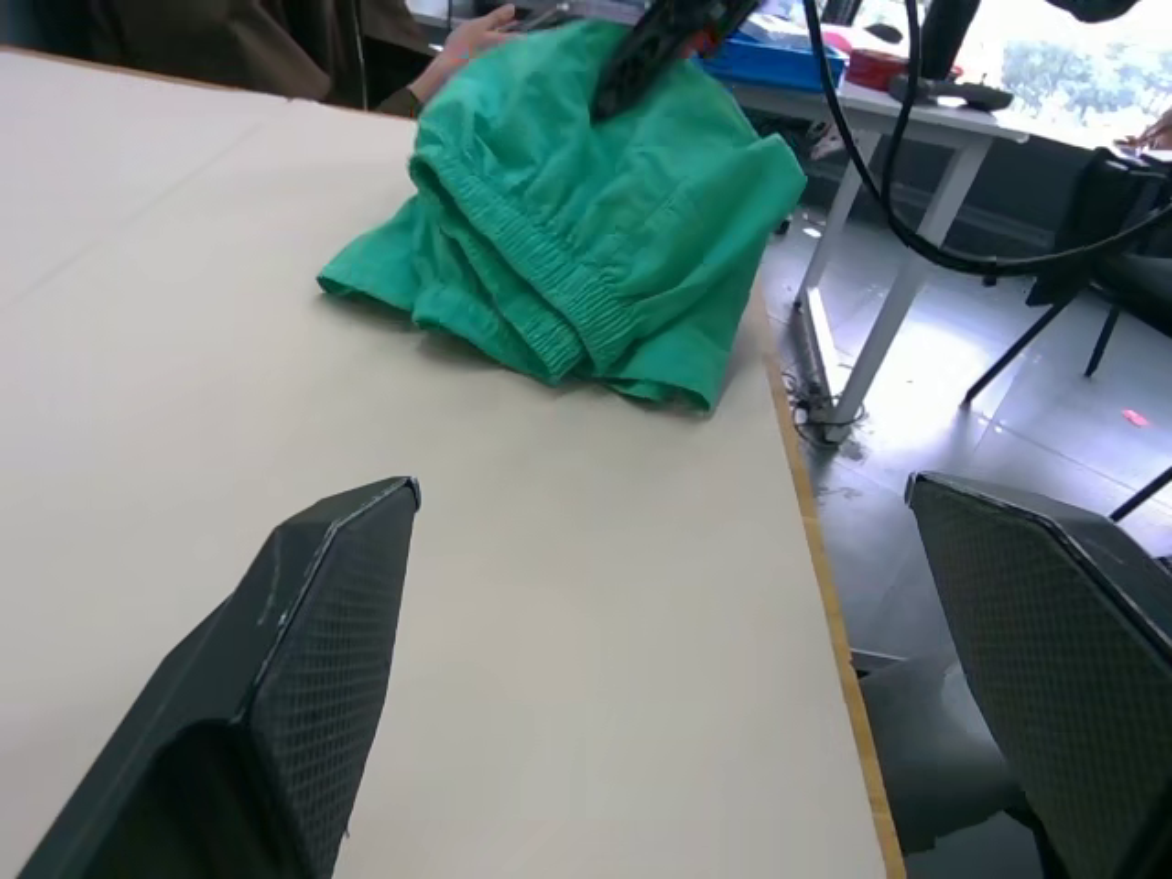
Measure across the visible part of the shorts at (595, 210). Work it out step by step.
Physical span ≈ 18.4 cm
Opposite edges: (418, 136), (753, 276)
Apparent span = √((753 - 418)² + (276 - 136)²) = 363 px
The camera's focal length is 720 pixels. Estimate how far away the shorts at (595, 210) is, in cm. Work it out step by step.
Depth = focal length × physical span / apparent span = 720 × 18.4 / 363 = 36.5 cm
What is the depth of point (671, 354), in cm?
35.6
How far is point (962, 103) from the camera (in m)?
1.02
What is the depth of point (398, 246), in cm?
38.6
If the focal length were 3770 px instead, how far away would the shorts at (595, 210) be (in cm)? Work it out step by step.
Depth = focal length × physical span / apparent span = 3770 × 18.4 / 363 = 191.1 cm
